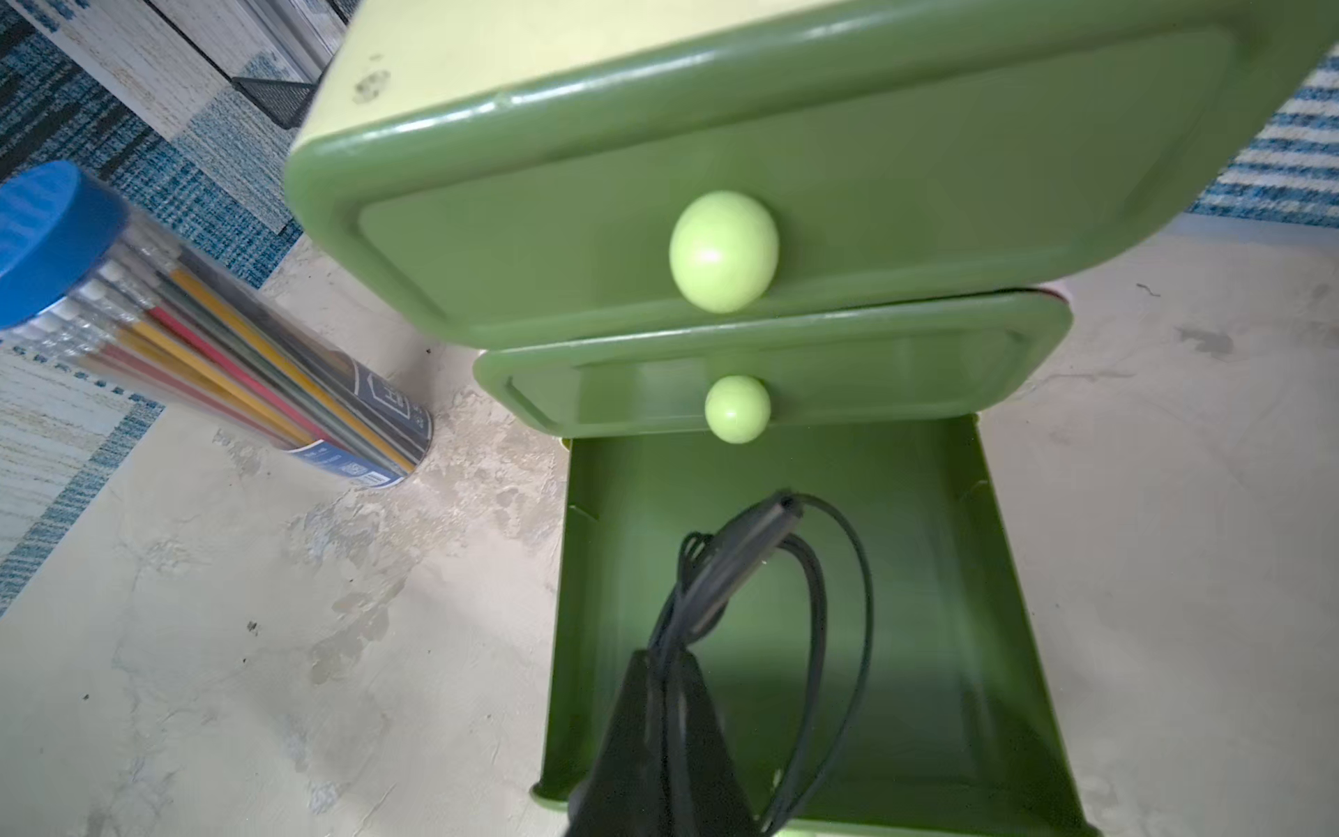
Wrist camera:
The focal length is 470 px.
I need the width of the small green drawer knob at (722, 242). No need to be exact. Say it as you would aloud.
Twenty-four millimetres
In terms of depth, which comes first from the camera: the small green drawer knob at (722, 242) or the bottom drawer at (936, 358)?
The small green drawer knob
